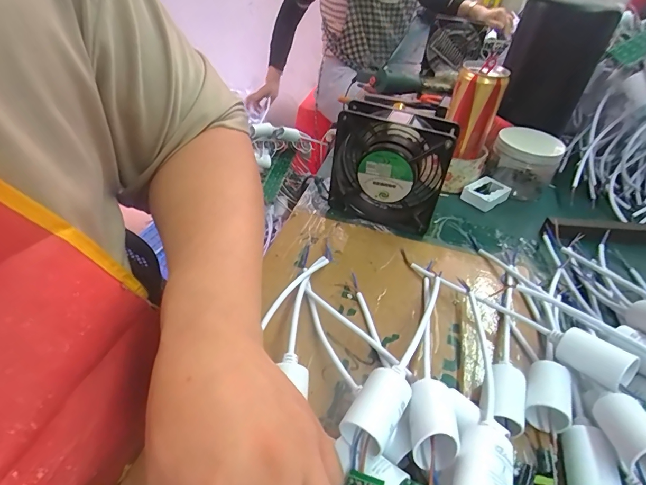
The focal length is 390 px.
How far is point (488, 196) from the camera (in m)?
0.50
